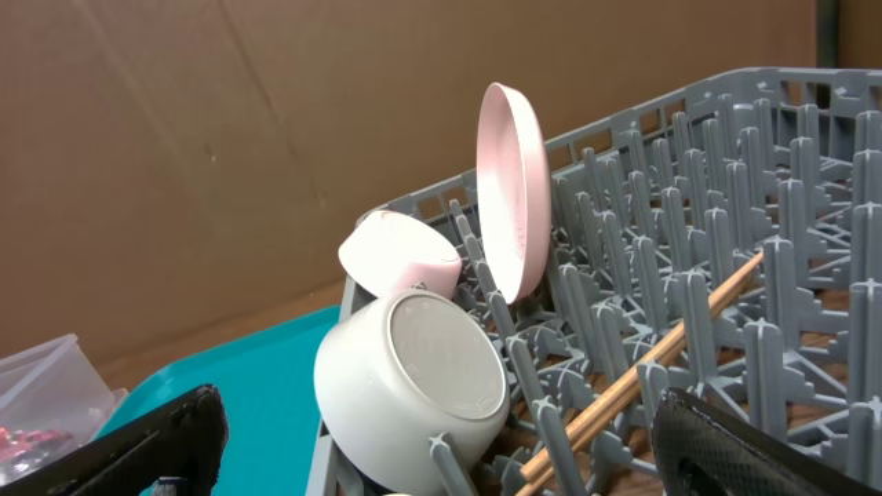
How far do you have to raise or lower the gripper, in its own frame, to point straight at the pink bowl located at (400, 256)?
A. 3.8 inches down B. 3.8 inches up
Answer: A.
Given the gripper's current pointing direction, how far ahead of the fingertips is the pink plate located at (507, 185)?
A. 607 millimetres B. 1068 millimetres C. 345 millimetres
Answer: C.
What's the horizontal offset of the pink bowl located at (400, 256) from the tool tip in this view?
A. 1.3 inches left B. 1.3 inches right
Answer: A.
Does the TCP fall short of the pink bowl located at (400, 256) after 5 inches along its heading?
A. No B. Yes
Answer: B.
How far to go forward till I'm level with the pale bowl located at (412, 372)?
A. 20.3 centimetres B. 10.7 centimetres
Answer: B.
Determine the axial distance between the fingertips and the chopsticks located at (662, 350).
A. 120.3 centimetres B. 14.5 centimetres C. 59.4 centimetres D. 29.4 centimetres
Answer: B.
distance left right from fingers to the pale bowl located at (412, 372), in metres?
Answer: 0.013 metres left
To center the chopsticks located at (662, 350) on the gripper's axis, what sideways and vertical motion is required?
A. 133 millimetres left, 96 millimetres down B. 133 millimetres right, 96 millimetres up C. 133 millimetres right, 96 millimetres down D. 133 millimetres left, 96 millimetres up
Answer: C.
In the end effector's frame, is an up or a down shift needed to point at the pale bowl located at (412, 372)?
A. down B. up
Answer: A.
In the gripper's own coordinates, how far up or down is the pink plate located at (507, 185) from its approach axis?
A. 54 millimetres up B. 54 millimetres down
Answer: B.
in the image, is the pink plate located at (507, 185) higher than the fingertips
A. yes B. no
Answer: A.
